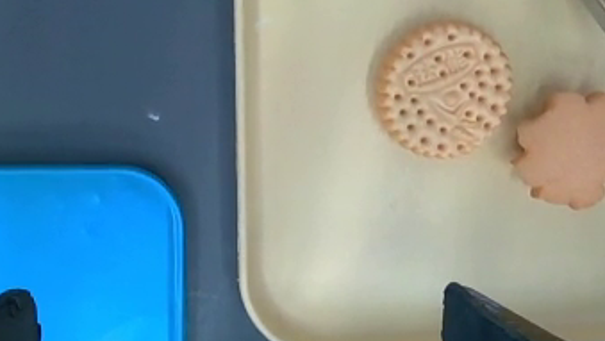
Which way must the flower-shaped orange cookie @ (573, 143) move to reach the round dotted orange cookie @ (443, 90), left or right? Left
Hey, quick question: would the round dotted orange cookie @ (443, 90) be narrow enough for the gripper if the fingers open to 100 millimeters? Yes
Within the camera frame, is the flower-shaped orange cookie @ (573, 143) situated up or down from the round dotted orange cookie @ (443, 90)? Down
